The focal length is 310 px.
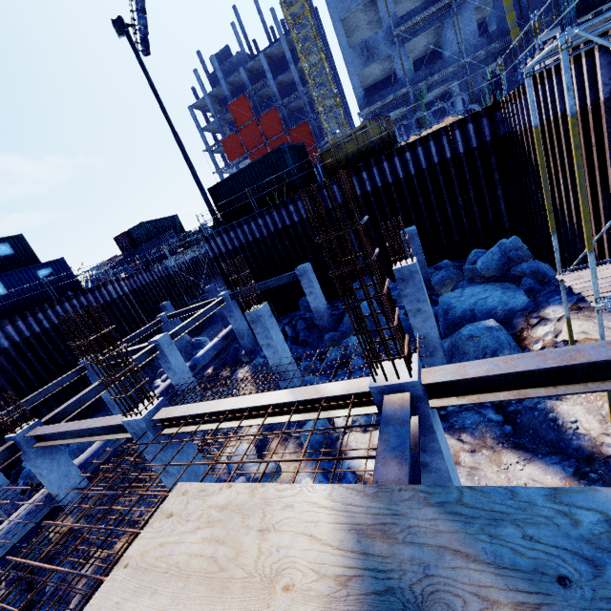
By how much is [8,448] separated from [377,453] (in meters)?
9.88

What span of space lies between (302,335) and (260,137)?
46.9 meters

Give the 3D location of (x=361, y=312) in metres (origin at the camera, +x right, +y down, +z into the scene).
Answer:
(0.64, 0.08, 3.52)

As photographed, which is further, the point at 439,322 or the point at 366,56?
the point at 366,56

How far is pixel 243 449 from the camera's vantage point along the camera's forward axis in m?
10.4

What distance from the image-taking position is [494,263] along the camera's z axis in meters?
10.8

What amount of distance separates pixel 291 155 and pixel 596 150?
42.5 ft

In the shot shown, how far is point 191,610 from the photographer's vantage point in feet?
7.61

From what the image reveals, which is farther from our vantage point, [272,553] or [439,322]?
[439,322]

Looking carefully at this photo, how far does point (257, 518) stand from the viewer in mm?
2834

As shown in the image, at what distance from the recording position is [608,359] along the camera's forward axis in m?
2.98

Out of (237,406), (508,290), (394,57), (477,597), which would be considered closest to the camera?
(477,597)

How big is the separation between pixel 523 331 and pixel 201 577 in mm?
9325

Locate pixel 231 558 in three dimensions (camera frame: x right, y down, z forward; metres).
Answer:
(-0.62, 2.13, 2.58)

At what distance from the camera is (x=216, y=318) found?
3150 centimetres

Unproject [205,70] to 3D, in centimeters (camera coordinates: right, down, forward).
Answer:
(-1812, -4275, 5550)

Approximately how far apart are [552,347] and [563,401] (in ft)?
4.47

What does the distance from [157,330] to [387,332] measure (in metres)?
23.7

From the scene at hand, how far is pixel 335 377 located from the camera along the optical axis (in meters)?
12.5

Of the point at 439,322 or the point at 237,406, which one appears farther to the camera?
the point at 439,322

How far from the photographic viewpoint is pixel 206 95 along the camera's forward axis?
5338 cm

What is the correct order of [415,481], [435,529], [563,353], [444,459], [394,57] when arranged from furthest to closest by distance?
[394,57], [444,459], [563,353], [415,481], [435,529]

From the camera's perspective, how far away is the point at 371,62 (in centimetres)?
2519
